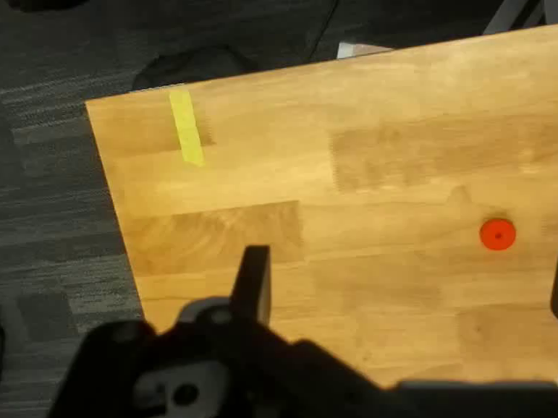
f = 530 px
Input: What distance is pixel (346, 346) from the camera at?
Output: 66.4 centimeters
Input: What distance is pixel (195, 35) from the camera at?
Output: 137.8 centimeters
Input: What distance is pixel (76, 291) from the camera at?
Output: 169.7 centimeters
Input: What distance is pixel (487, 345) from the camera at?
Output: 62.3 centimeters
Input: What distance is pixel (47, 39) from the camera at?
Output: 146.8 centimeters
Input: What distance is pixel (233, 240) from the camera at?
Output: 65.3 centimeters
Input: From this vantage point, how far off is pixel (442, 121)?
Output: 55.8 centimeters
